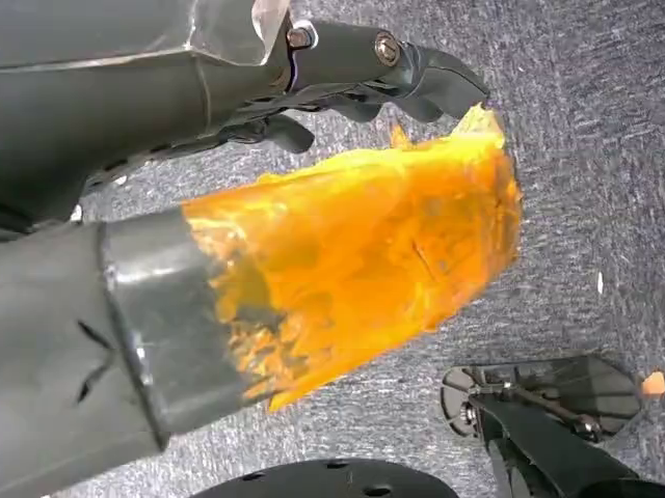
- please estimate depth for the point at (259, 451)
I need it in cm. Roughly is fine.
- 78 cm.
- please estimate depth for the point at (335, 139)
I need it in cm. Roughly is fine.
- 70 cm.
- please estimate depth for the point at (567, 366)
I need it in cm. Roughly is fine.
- 50 cm.
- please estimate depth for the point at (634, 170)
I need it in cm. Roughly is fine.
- 48 cm.
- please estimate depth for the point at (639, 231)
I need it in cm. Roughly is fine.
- 48 cm.
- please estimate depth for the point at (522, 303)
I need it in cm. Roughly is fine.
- 54 cm.
